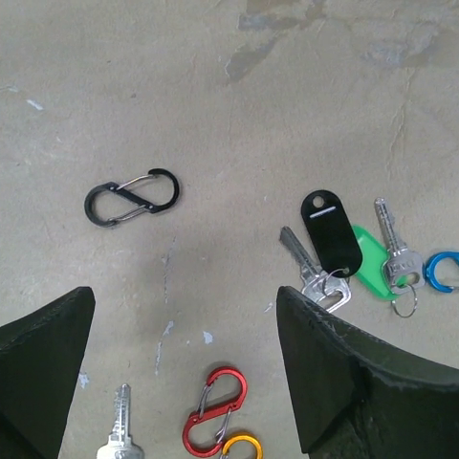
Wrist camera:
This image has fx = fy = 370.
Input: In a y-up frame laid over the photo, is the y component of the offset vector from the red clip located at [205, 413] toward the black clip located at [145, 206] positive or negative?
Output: positive
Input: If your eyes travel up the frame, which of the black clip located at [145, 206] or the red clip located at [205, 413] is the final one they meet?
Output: the black clip
